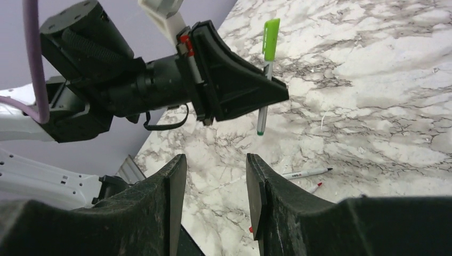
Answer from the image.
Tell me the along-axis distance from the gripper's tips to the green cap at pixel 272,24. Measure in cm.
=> 13.9 cm
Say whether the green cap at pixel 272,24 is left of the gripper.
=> no
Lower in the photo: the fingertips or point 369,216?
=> point 369,216
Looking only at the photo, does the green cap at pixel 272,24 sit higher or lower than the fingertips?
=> higher
